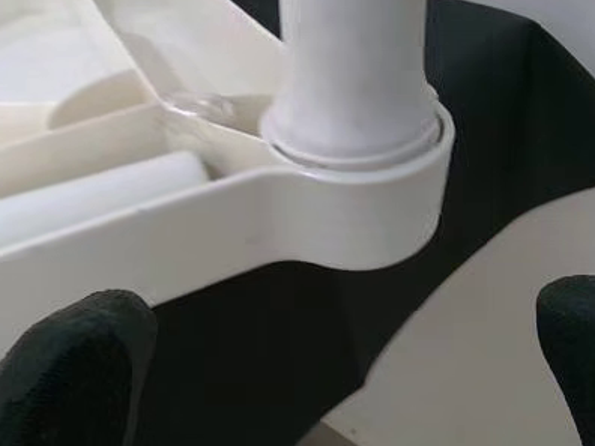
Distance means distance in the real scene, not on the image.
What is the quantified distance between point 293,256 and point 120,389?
12.7 centimetres

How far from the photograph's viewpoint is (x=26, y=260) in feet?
0.52

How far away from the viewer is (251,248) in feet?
0.65

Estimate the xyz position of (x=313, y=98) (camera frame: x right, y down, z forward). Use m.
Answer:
(0.005, -0.038, 0.188)

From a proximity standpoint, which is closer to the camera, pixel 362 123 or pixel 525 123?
pixel 362 123

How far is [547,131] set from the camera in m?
0.34

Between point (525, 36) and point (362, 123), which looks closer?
point (362, 123)

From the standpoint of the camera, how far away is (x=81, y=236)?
163 millimetres

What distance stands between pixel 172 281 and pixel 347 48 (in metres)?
0.09

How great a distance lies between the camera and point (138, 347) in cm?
9.4

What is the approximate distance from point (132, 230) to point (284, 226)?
50mm

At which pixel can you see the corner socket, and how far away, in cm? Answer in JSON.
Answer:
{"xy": [368, 179], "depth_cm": 18.9}

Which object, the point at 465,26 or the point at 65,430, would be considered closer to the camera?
the point at 65,430

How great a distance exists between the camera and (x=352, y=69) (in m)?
0.18

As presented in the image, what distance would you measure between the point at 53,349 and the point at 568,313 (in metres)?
0.07

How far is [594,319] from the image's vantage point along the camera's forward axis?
0.277ft

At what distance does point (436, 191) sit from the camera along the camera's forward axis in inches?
8.14

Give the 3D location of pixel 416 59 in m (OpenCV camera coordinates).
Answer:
(0.036, -0.049, 0.185)
